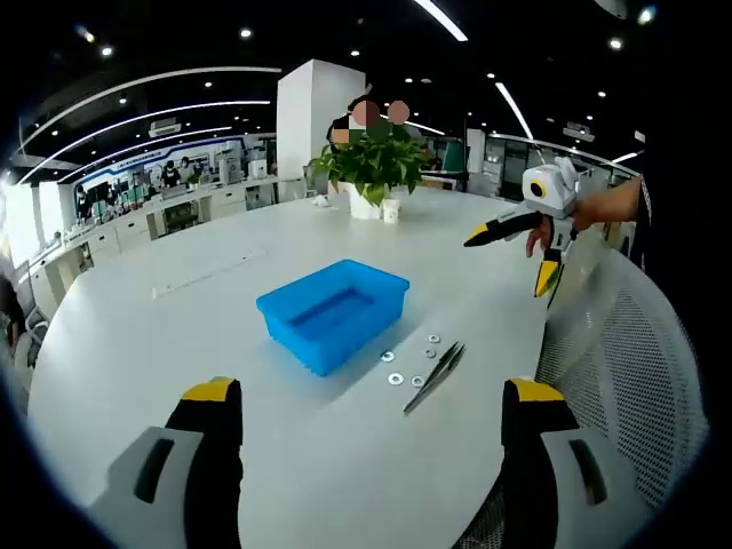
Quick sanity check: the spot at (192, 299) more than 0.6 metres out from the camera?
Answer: nope
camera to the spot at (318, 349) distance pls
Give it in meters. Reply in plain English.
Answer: From where the picture was taken, the spot at (318, 349) is about 0.21 metres away.
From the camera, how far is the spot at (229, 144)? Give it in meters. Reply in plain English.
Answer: The depth of the spot at (229, 144) is 4.35 metres.
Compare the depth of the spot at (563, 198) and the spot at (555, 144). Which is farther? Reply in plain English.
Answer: Of the spot at (563, 198) and the spot at (555, 144), the one with the larger depth is the spot at (555, 144).
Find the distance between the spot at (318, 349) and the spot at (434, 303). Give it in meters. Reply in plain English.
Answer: A straight line from the spot at (318, 349) to the spot at (434, 303) would be 0.21 metres long.
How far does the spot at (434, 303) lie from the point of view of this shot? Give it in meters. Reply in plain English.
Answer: The range from the camera to the spot at (434, 303) is 0.36 metres.
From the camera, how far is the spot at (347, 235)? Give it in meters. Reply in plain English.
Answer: By my estimate, the spot at (347, 235) is 0.66 metres from the camera.
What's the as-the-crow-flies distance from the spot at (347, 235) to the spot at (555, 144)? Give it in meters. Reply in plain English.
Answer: From the spot at (347, 235) to the spot at (555, 144) it is 6.03 metres.
